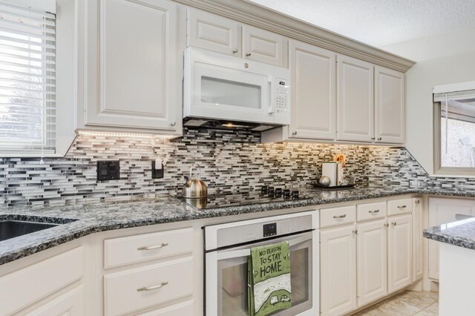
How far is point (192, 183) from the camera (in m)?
1.854
